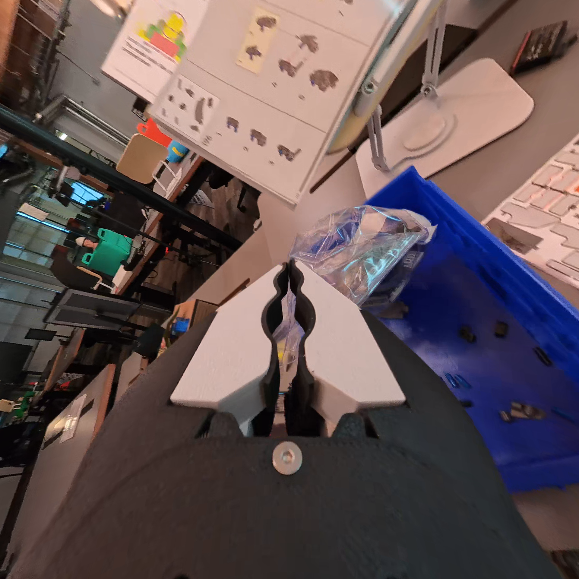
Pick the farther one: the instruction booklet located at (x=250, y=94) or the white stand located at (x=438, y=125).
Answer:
the white stand
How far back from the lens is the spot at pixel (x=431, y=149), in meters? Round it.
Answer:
0.38m
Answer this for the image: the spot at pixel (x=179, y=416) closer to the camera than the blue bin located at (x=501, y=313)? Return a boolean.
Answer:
true
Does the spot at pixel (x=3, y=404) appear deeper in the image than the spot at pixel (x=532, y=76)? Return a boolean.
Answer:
true
